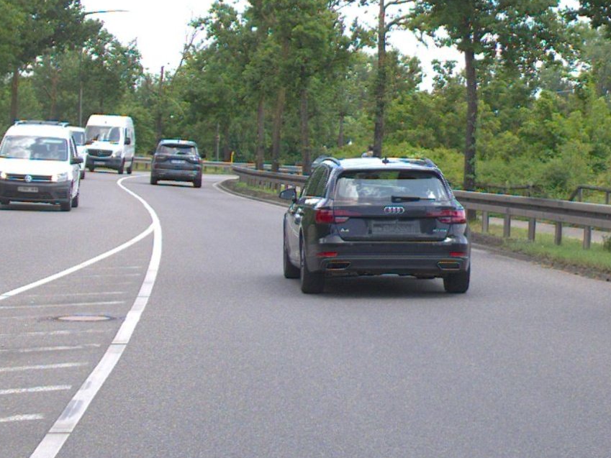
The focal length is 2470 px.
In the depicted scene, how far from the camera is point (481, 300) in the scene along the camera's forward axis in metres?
25.5

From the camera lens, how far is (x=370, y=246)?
2472cm

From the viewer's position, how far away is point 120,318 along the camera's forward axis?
2243 cm

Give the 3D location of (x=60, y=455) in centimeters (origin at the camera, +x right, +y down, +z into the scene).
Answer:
(-124, 114, 1256)

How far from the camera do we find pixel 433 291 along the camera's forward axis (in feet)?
88.0

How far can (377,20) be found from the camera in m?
71.5

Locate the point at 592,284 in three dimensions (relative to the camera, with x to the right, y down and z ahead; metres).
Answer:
(3.32, 0.63, 28.46)

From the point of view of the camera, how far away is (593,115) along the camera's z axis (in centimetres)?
6646

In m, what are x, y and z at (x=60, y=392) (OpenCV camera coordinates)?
(-1.55, 1.03, 15.65)

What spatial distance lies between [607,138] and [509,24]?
45.1 feet

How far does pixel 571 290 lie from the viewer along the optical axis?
90.0 ft

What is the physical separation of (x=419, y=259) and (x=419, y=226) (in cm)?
32

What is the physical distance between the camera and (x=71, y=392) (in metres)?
15.7

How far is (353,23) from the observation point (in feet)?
235

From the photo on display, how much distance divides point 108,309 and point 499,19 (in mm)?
25935
